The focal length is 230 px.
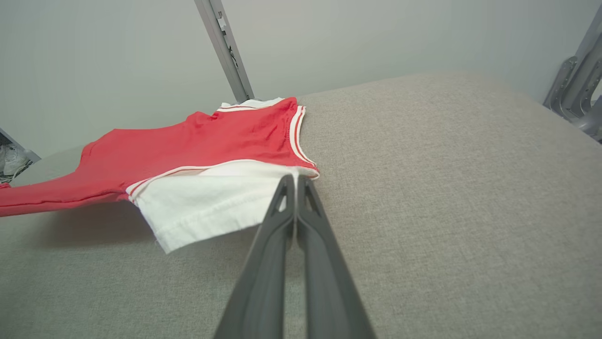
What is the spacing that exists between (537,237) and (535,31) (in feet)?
2.477

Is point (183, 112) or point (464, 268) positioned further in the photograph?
point (183, 112)

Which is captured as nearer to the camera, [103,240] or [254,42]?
[103,240]

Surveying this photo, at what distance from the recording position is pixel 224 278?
21.6cm

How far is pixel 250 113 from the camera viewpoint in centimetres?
41.5

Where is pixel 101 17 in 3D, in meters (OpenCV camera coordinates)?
(-0.539, -0.407, 0.600)

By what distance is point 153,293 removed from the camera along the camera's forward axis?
21.9 cm

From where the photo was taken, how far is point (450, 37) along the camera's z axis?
24.71 inches

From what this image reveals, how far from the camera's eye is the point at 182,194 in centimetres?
15.4

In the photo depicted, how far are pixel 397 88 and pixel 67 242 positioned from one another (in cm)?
54.6

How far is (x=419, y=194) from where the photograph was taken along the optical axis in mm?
237

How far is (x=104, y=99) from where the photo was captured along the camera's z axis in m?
0.770

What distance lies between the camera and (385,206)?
0.770ft

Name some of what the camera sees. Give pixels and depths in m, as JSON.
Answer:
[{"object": "garment", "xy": [206, 197], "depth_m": 0.149}]

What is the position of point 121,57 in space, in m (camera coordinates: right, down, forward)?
(-0.538, -0.328, 0.676)

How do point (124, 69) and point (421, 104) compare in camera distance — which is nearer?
point (421, 104)

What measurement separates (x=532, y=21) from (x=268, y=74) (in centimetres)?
74.9

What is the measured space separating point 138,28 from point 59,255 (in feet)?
2.043
